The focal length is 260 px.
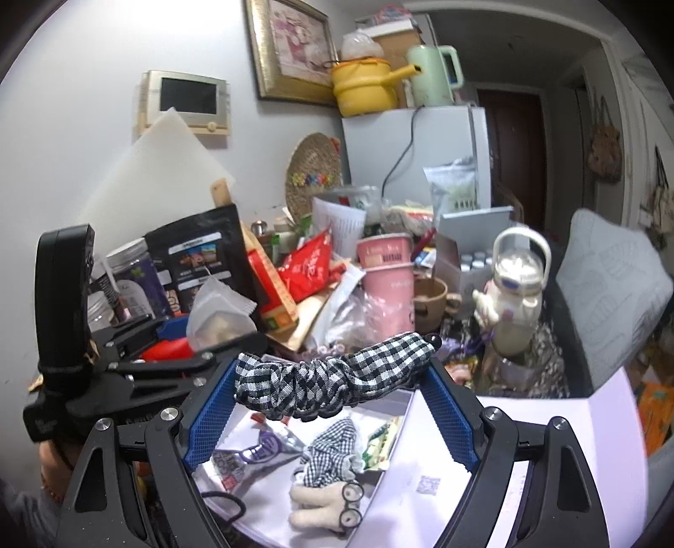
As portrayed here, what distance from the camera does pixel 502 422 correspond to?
6.1cm

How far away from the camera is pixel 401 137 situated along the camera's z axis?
74.7 cm

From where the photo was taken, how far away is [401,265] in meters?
0.36

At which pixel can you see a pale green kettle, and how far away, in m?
(431,76), 0.596 m

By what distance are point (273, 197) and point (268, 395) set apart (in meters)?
0.70

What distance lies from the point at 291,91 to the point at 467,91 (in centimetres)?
324.8

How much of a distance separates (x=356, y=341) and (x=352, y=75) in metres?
0.85

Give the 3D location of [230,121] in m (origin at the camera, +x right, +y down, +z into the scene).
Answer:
(-0.243, -0.398, 0.494)

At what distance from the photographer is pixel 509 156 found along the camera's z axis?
2537 mm

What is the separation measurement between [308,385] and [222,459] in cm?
23.1

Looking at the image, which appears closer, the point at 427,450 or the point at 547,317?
the point at 427,450

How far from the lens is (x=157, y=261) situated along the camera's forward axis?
1.047ft

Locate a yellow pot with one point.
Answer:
(364, 86)

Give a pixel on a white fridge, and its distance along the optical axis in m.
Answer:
(421, 155), 0.749 m

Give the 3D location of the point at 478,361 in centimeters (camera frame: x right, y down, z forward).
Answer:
(20.7, 10.5, 31.4)

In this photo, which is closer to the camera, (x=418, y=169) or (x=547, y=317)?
(x=547, y=317)

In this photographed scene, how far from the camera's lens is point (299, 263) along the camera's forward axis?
49.7 centimetres

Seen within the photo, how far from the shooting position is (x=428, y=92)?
25.03 inches

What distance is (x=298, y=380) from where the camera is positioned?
0.315 feet

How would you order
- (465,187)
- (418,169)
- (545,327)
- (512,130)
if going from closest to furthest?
1. (545,327)
2. (465,187)
3. (418,169)
4. (512,130)
